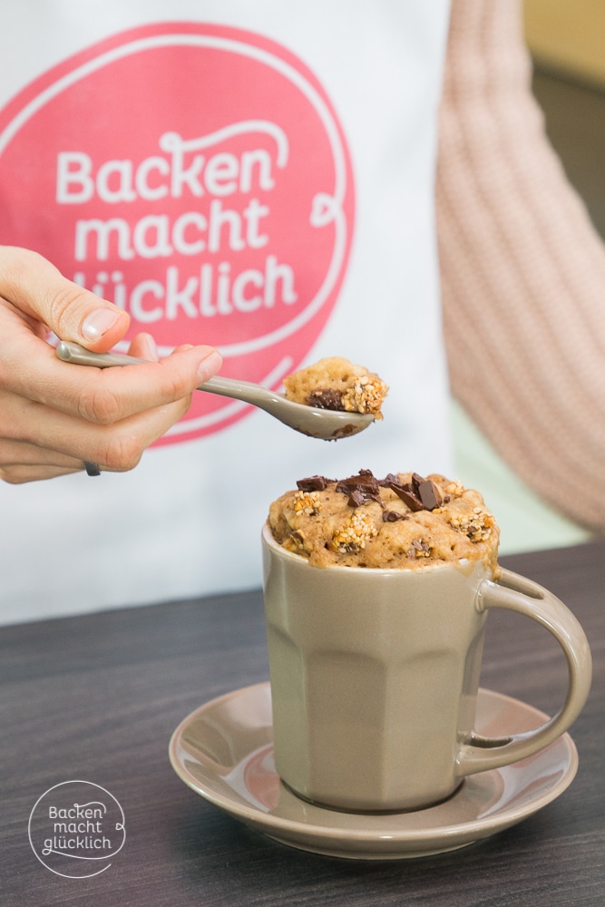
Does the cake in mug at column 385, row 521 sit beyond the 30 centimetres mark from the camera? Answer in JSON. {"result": true}
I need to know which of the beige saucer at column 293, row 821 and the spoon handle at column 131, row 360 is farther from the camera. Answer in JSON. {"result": "spoon handle"}
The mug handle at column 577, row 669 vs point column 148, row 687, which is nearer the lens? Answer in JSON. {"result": "mug handle at column 577, row 669"}
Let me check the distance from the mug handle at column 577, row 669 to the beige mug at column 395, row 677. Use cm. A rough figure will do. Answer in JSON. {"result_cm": 6}
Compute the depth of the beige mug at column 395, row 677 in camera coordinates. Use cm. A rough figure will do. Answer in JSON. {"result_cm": 50}
